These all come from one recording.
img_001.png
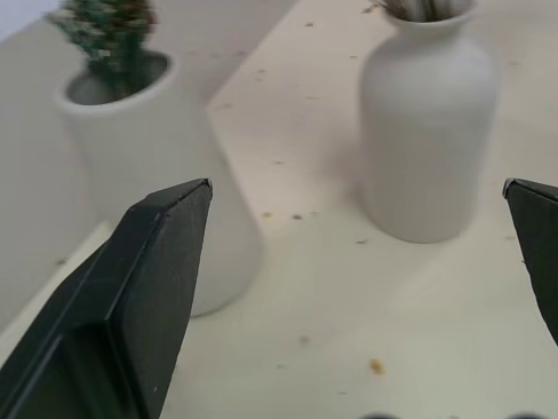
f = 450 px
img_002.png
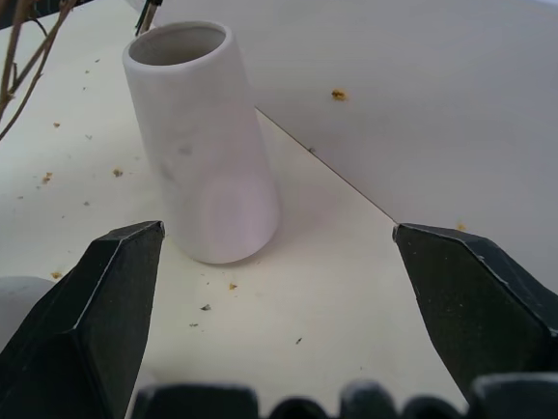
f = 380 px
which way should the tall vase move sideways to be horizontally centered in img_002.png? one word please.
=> Right.
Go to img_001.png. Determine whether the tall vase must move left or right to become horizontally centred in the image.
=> Left.
